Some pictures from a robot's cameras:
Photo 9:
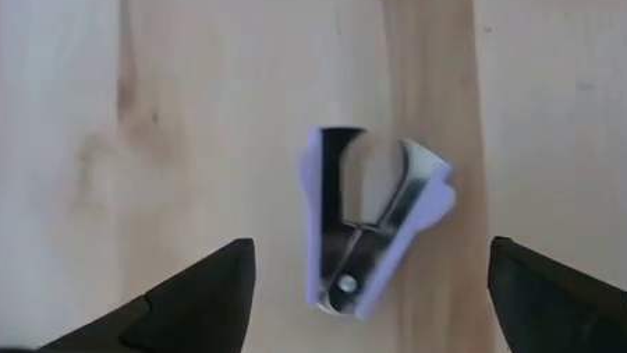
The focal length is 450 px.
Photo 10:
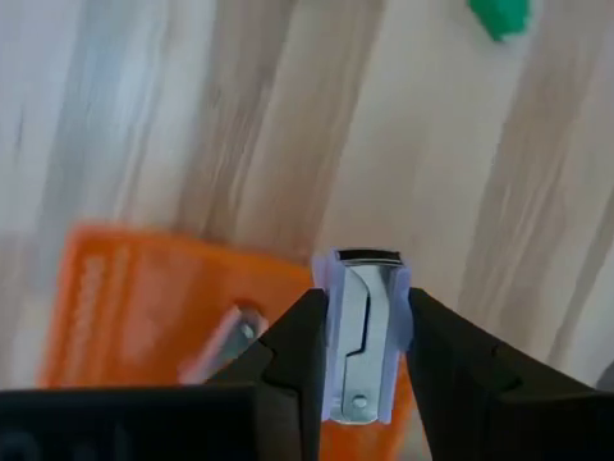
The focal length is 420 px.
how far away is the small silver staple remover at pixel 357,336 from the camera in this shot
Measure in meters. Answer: approx. 0.098 m
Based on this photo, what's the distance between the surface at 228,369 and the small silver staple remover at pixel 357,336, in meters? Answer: approx. 0.040 m
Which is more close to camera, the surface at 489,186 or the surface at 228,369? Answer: the surface at 228,369
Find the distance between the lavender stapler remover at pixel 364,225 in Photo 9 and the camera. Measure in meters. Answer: approx. 0.137 m
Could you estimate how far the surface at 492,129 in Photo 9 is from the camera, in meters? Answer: approx. 0.133 m
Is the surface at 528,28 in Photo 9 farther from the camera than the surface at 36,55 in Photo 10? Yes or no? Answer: no
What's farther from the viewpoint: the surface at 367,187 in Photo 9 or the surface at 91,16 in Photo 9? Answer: the surface at 91,16 in Photo 9
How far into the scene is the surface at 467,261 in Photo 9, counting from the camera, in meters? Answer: approx. 0.132 m
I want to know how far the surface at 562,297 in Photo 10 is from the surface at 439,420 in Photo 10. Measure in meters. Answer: approx. 0.230 m
